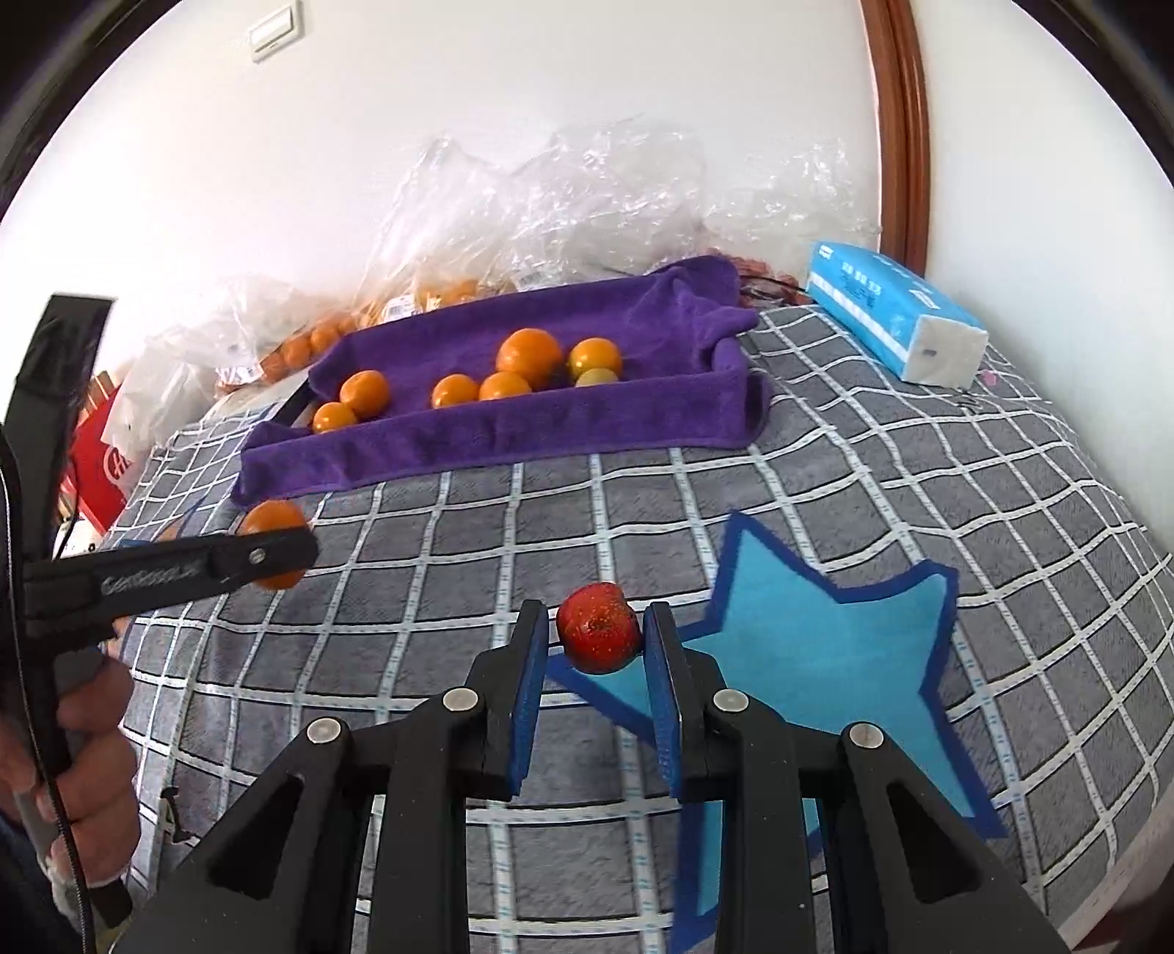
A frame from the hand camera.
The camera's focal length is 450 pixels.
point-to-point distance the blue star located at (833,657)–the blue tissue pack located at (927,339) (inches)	9
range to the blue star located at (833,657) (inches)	5
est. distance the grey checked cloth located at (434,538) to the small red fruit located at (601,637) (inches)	5
